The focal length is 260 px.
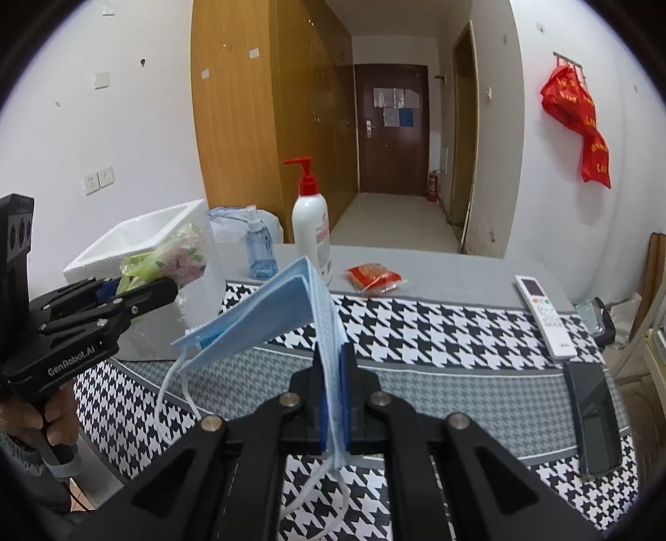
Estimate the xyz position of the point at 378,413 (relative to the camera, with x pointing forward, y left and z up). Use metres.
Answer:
(0.068, -0.013, -0.039)

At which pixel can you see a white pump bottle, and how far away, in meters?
(310, 229), 0.336 meters

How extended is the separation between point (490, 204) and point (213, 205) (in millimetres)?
1838

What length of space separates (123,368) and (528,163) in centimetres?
152.7

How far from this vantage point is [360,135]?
10.682 ft

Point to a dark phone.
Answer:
(591, 416)

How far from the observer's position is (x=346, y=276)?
0.43 m

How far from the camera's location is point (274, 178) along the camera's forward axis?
135.9cm

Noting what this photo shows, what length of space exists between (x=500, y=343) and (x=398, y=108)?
12.130ft

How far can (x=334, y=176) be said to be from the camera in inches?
94.52

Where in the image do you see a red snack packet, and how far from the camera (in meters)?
(375,279), 0.373 meters

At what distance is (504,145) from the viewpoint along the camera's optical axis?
1021 millimetres

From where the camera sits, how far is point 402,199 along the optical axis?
11.167 feet

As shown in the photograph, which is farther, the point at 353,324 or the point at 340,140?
the point at 340,140

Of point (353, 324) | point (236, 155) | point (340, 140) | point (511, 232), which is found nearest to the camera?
point (353, 324)

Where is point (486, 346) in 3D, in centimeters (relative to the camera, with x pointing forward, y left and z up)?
(27.7, -19.5, -8.0)

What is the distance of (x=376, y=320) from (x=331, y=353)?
249 mm

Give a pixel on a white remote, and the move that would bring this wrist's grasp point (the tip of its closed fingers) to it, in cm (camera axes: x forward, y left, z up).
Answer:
[545,316], offset (14.7, -31.1, -1.3)

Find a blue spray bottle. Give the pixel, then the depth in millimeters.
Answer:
[260, 250], 413 millimeters

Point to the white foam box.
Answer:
[142,237]

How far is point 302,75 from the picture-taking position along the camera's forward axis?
134.4cm

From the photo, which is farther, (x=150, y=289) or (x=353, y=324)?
(x=353, y=324)

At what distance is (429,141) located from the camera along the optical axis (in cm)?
303.7
